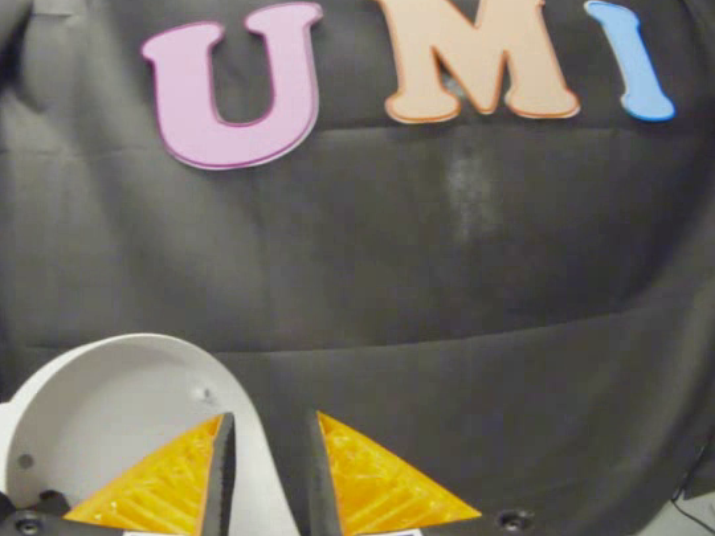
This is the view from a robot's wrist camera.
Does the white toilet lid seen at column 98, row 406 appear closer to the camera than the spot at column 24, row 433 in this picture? No
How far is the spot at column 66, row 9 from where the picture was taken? Close to 21.6in.
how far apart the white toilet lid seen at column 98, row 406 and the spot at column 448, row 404 Best guess: 19.4in.
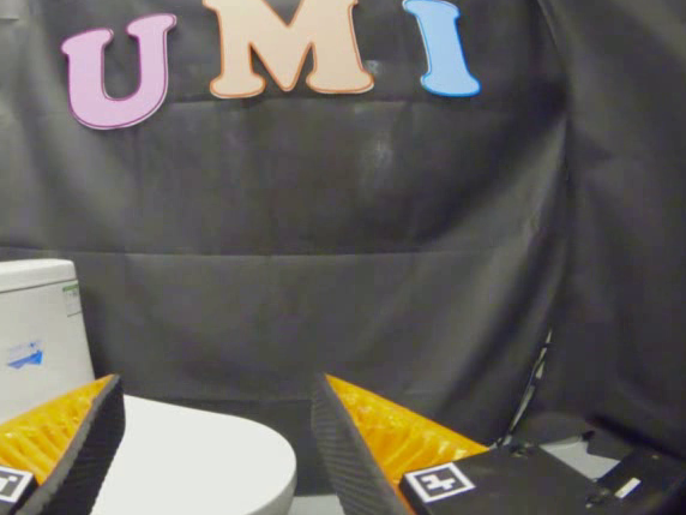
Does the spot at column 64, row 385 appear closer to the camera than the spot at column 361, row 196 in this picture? Yes
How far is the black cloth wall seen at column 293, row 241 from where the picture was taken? Close to 30.8in.
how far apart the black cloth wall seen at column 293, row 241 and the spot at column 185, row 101 Best guess: 15.7in.
